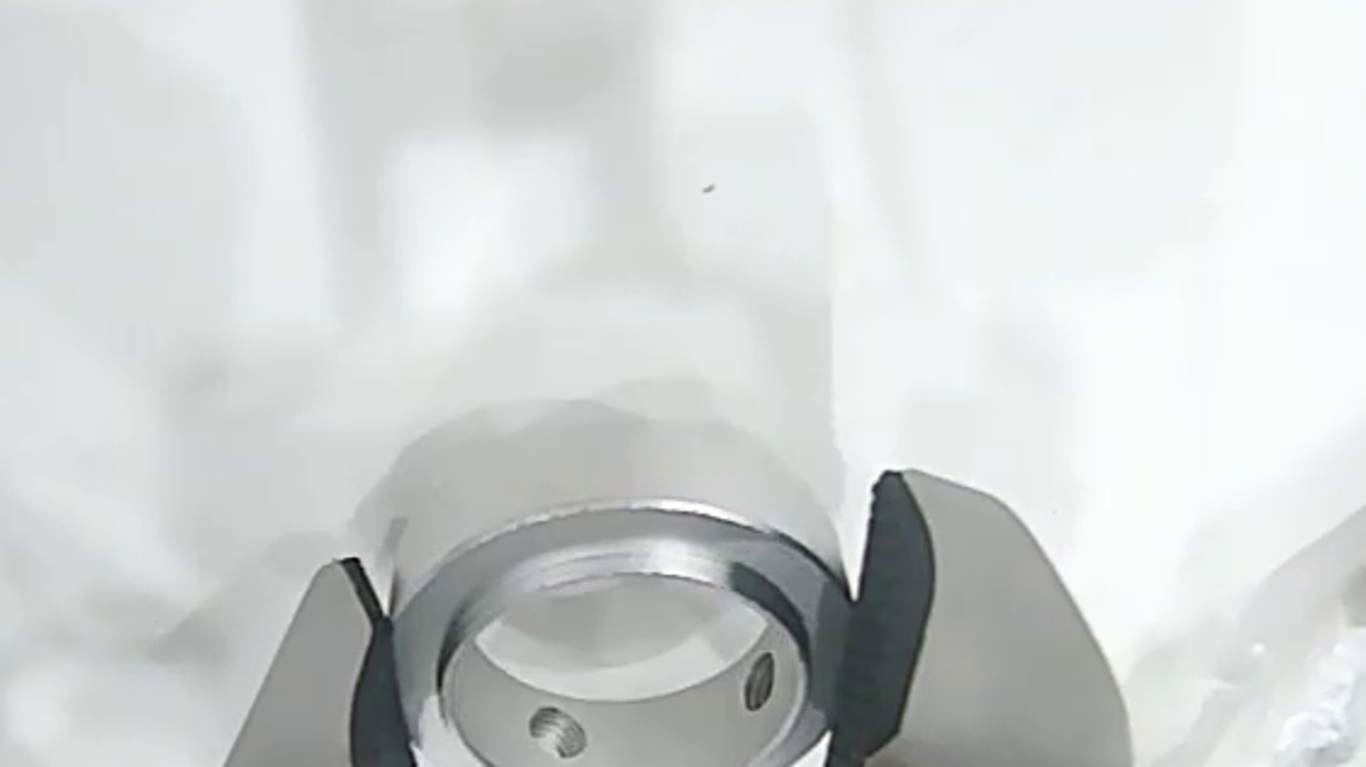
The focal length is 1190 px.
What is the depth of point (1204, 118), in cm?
12.1
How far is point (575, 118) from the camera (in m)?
0.11
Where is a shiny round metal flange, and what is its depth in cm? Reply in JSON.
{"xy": [653, 644], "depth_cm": 14.2}
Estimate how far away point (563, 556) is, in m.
0.11
